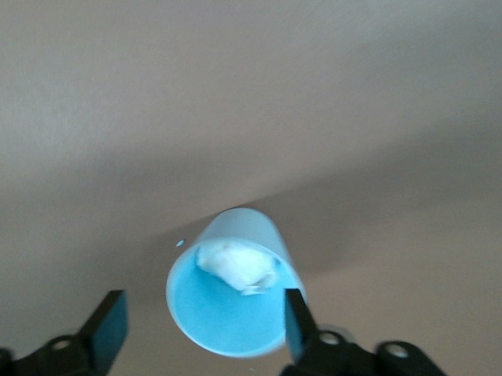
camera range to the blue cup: 9 inches
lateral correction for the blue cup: Right
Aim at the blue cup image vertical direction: Down
